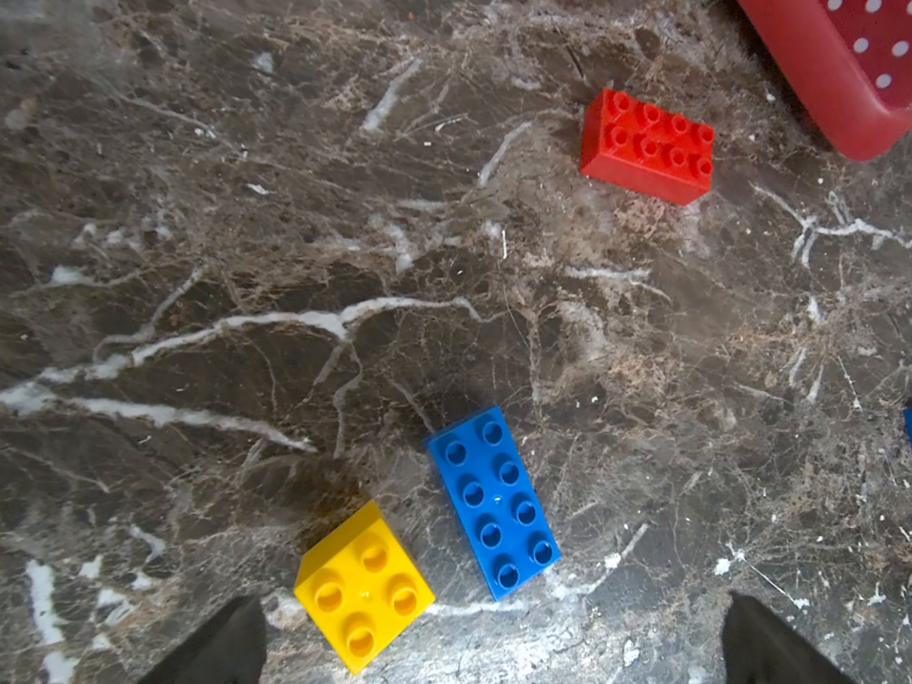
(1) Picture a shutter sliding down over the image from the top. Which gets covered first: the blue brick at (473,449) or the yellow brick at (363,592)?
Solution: the blue brick
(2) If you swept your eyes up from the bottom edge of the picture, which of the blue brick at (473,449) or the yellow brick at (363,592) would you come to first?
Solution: the yellow brick
